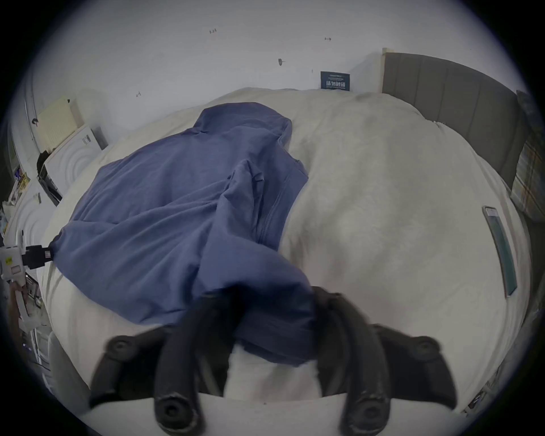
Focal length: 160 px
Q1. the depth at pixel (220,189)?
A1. 0.171 m

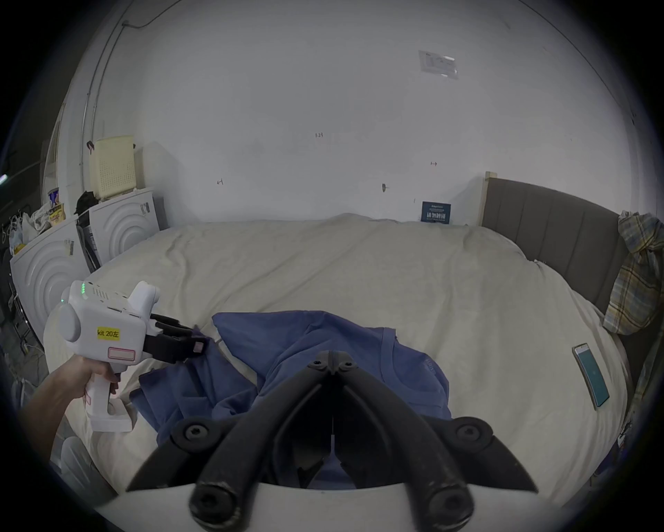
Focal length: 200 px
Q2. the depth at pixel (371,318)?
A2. 0.336 m

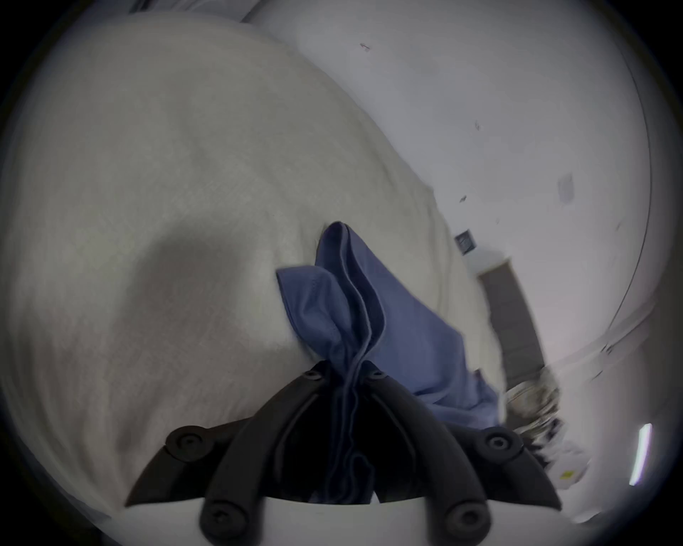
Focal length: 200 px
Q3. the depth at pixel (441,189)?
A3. 1.014 m

